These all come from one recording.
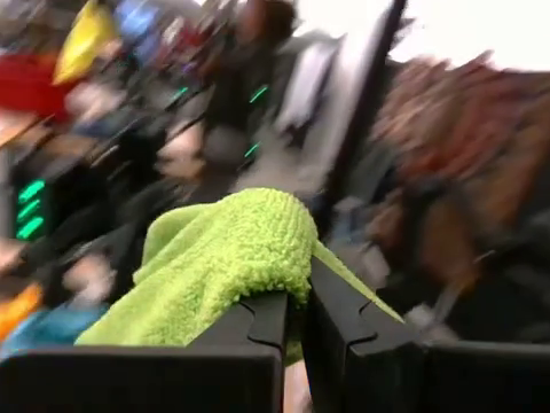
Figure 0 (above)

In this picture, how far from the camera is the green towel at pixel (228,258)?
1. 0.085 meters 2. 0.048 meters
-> 1
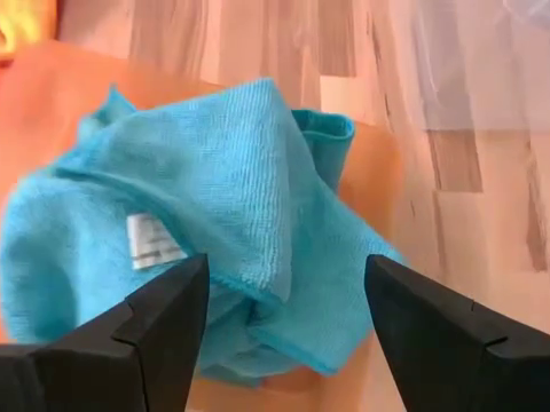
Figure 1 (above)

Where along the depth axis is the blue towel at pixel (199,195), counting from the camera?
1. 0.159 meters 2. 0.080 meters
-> 1
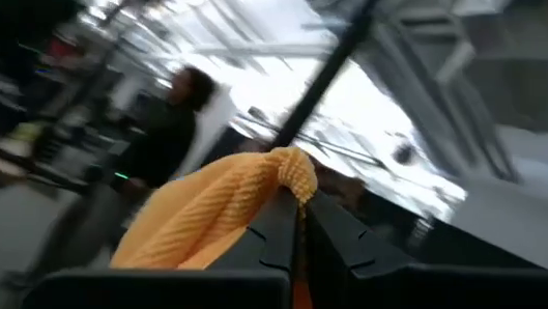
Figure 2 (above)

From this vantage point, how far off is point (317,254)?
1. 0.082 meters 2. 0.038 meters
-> 1
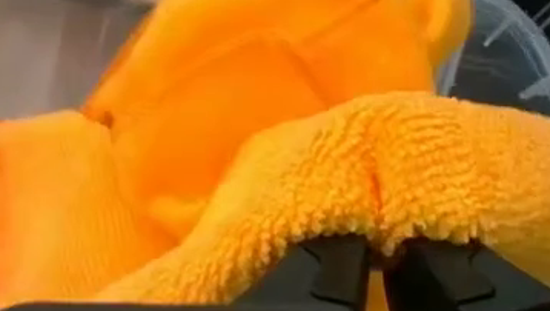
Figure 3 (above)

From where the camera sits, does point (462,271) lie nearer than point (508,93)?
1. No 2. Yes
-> 2
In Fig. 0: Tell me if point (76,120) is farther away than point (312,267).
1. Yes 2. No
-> 1
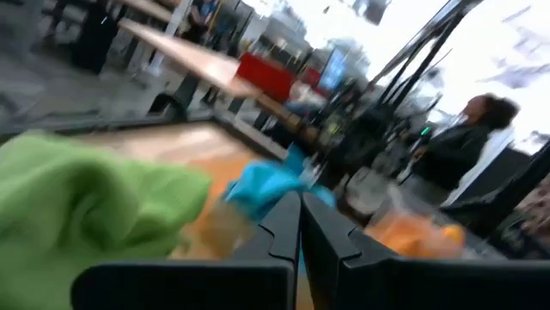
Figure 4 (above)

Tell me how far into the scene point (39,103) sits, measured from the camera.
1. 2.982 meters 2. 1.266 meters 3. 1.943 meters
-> 3
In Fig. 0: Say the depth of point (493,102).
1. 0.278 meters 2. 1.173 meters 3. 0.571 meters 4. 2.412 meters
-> 4
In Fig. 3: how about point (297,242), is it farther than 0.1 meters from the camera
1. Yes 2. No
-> 2
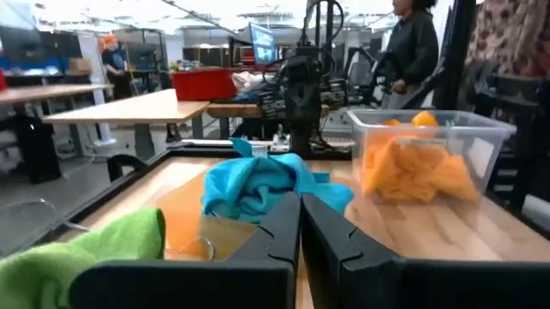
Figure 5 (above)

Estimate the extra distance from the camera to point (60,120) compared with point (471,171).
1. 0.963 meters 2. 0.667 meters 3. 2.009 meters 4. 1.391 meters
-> 1
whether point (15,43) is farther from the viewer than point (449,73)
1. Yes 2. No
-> 1
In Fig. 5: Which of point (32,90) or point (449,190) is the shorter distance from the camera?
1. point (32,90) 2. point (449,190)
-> 2
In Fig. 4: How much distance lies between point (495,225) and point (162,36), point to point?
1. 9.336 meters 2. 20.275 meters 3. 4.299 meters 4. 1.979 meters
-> 4
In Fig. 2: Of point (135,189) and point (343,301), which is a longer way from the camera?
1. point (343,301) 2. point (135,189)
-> 2
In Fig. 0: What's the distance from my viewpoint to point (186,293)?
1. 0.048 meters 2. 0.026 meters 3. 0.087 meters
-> 3
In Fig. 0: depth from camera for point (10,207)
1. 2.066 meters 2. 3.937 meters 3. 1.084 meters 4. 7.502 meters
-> 1
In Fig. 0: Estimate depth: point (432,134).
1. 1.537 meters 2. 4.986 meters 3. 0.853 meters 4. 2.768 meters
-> 4
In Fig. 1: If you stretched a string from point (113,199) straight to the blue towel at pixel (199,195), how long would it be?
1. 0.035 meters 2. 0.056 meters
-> 1
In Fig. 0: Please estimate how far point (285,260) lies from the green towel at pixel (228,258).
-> 0.013 meters
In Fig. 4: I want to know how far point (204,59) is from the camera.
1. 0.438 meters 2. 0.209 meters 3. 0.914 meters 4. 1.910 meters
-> 4
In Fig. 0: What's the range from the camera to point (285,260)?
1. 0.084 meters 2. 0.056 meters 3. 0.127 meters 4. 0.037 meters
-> 1
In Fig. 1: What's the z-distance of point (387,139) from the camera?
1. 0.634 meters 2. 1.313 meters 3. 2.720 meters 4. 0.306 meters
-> 4
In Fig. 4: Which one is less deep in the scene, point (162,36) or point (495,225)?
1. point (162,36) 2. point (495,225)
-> 2
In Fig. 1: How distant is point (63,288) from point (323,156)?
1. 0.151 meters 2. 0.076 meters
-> 1
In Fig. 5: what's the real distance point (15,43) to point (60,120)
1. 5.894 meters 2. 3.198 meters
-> 2
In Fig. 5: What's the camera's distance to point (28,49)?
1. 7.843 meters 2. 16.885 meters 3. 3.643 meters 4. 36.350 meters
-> 3
